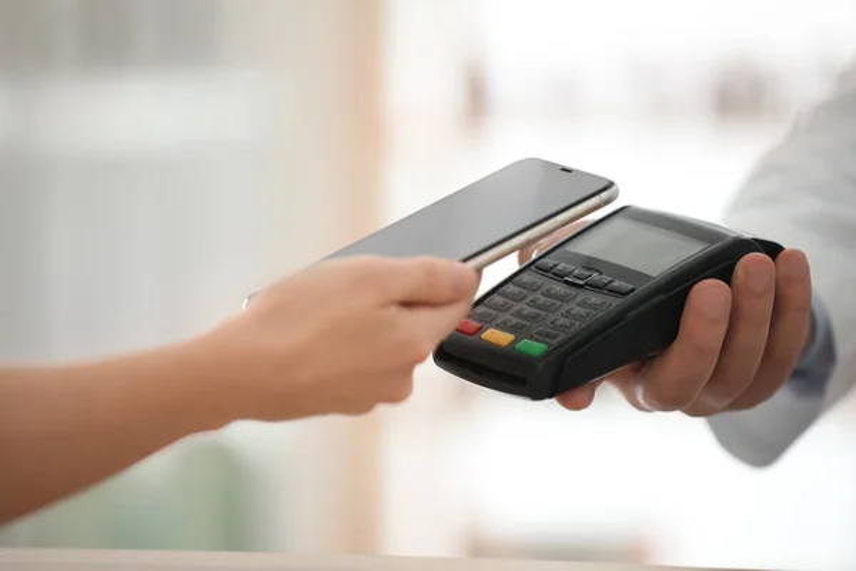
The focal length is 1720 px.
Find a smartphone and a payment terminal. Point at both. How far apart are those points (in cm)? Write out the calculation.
Smartphone: pixel (494, 216), depth ≈ 71.3 cm
Payment terminal: pixel (591, 303), depth ≈ 71.9 cm
Offset across the image ≈ 5.4 cm
Depth offset = 71.9 − 71.3 = 0.6 cm
Total distance = √(offset across the image² + depth offset²) = √(5.4² + 0.6²) = 5.4 cm
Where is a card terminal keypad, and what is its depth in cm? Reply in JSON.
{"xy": [542, 307], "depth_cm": 72.8}
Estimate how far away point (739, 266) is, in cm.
74.7
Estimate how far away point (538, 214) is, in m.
0.706
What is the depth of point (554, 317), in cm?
71.7
